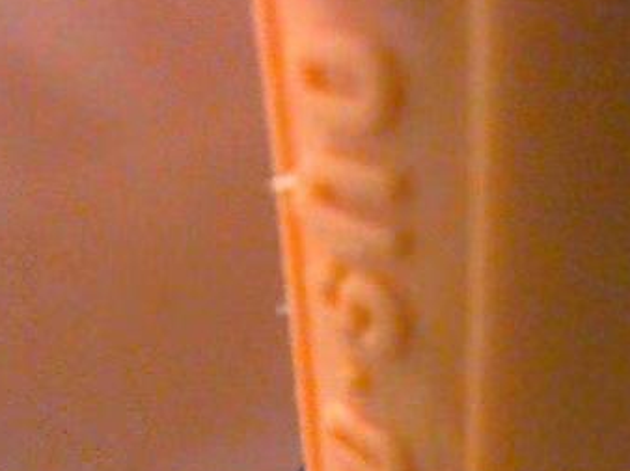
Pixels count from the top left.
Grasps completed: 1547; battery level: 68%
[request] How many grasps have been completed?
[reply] 1547 grasps have been completed.
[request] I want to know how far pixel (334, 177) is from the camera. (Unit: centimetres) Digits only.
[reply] 5.9
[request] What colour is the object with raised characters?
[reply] Orange.
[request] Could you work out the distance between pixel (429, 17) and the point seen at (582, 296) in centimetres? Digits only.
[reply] 2.1
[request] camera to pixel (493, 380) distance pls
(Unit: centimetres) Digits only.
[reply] 5.5
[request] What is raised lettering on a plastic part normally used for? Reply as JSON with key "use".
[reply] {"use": "labelling or marking the part"}
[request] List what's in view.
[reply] An orange object with raised characters, and a blurry brownish background.
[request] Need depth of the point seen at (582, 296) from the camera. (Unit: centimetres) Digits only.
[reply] 5.0
